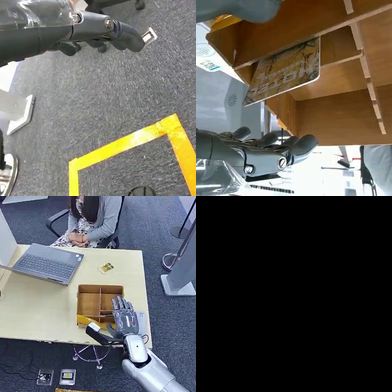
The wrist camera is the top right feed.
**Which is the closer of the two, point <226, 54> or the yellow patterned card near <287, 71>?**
yellow patterned card near <287, 71>

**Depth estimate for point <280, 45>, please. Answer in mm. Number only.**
124

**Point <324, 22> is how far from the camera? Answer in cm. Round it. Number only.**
11

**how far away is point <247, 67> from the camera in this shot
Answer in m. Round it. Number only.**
0.16

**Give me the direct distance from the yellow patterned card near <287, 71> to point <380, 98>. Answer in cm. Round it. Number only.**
13

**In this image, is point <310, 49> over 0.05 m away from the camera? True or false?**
true

